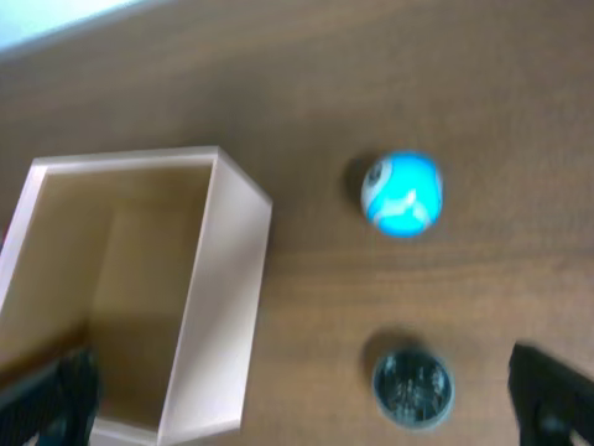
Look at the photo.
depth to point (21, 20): 58 centimetres
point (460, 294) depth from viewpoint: 30 centimetres
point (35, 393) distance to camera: 7 centimetres
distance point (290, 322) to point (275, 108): 22 centimetres
